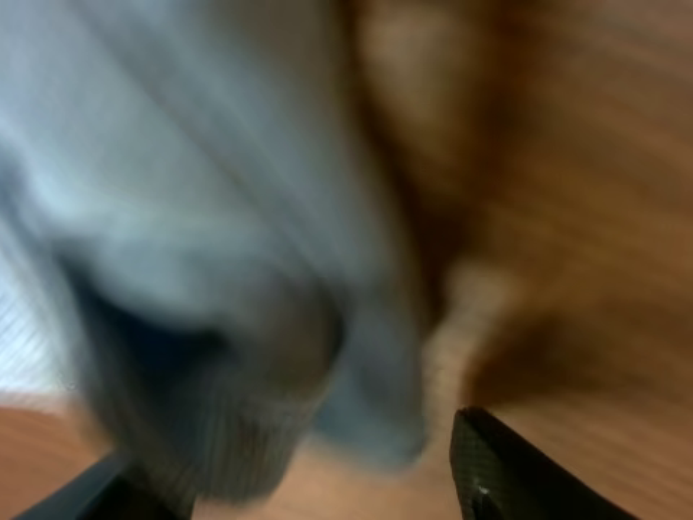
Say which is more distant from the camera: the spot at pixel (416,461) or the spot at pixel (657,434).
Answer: the spot at pixel (416,461)
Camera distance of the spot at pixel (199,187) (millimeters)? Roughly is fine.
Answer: roughly 89 millimeters
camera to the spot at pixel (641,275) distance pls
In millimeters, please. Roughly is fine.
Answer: roughly 82 millimeters
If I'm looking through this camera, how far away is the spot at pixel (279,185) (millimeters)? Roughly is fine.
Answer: roughly 87 millimeters
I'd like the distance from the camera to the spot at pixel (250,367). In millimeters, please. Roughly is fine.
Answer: roughly 92 millimeters
